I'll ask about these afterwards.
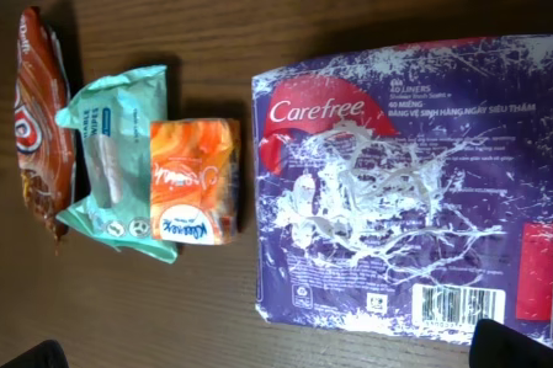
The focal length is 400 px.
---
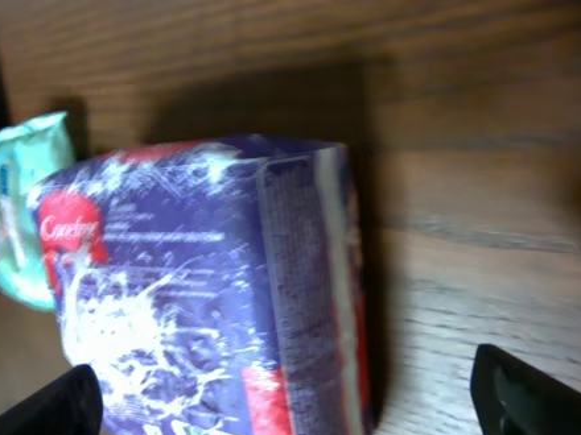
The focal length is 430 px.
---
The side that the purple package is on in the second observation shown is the left.
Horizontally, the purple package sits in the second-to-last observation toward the right.
